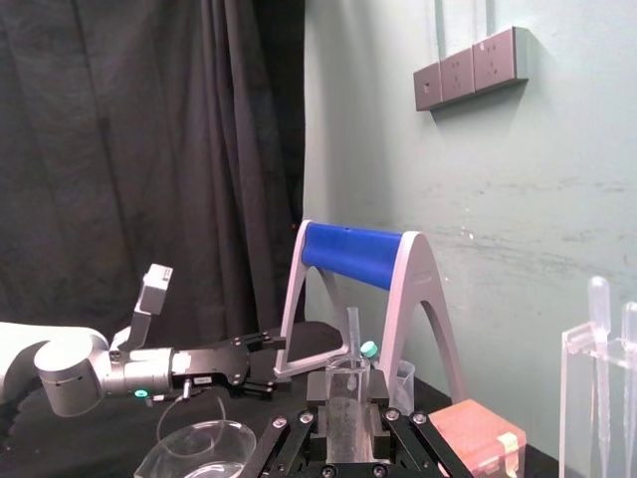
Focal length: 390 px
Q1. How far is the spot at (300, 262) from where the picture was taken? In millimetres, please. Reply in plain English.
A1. The spot at (300, 262) is at a depth of 684 mm.

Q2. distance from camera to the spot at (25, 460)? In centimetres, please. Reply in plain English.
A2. The spot at (25, 460) lies at roughly 52.9 cm from the camera.

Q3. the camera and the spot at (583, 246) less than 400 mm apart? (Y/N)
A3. N

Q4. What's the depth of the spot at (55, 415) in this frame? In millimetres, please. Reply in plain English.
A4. Seen from the camera, the spot at (55, 415) lies at a depth of 631 mm.

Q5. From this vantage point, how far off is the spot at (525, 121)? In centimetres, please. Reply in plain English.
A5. Seen from the camera, the spot at (525, 121) lies at a depth of 70.1 cm.

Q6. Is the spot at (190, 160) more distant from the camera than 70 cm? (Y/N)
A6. Y

